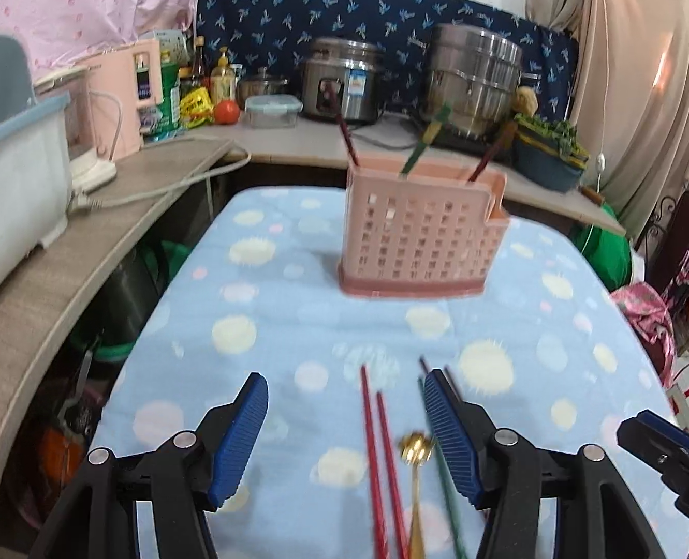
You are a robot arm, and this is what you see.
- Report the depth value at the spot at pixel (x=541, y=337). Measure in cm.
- 32.9 centimetres.
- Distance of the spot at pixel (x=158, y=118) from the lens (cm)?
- 60.1 centimetres.
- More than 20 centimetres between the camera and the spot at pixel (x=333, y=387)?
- Yes.
